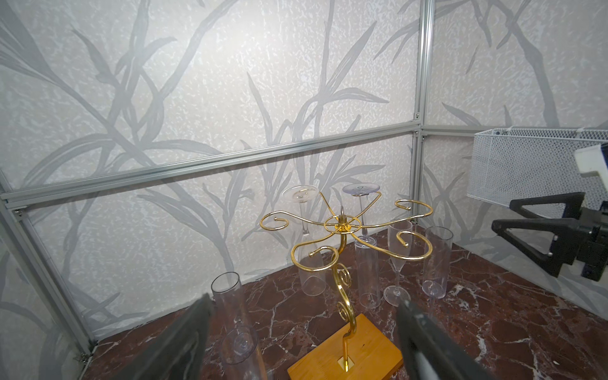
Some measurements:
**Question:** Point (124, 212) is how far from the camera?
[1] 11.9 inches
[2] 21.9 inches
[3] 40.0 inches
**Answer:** [2] 21.9 inches

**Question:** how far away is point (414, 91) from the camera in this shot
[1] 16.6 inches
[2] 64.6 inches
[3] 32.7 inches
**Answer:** [3] 32.7 inches

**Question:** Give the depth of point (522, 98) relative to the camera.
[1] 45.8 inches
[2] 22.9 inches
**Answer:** [2] 22.9 inches

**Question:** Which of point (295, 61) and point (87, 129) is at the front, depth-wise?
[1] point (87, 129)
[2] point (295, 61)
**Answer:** [1] point (87, 129)

